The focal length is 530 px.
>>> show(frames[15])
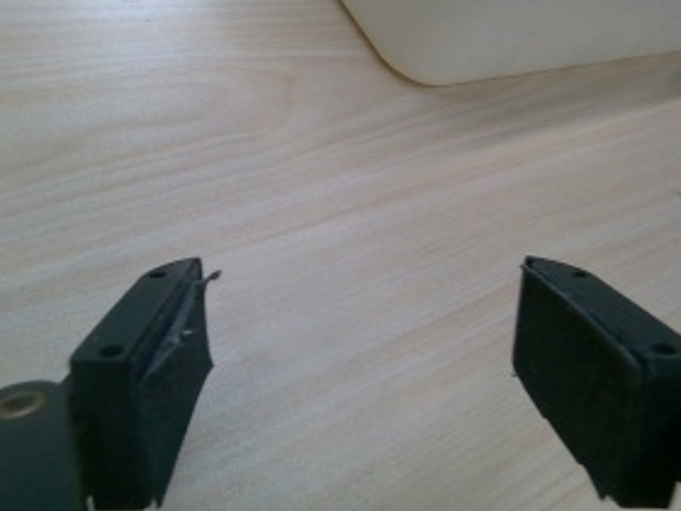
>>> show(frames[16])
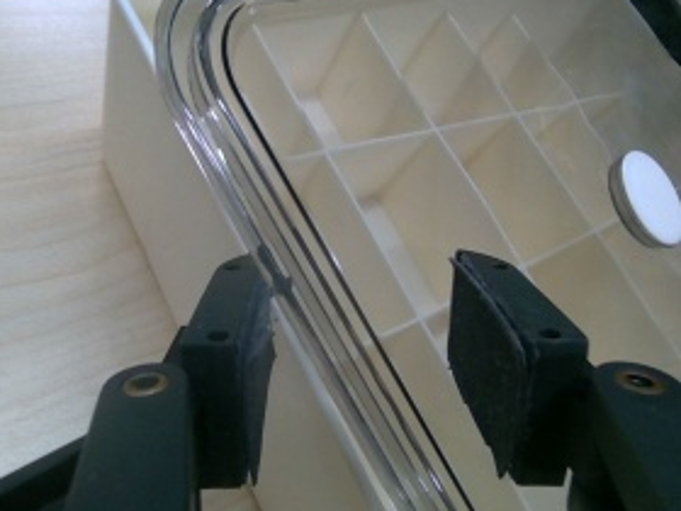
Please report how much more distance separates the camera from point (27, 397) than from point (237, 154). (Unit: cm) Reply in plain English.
The extra depth of point (27, 397) over point (237, 154) is 5.0 centimetres.
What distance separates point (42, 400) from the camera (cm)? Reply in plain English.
Relative to the camera, point (42, 400) sits at a depth of 14.8 centimetres.
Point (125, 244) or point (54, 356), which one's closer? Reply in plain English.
Comparing point (54, 356) and point (125, 244), the smaller distance from the camera belongs to point (54, 356).
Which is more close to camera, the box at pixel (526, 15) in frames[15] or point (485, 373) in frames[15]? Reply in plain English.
Between the box at pixel (526, 15) in frames[15] and point (485, 373) in frames[15], the one more in the foreground is point (485, 373) in frames[15].
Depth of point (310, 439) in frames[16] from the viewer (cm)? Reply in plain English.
Along the camera's viewing axis, point (310, 439) in frames[16] is 9.5 centimetres out.
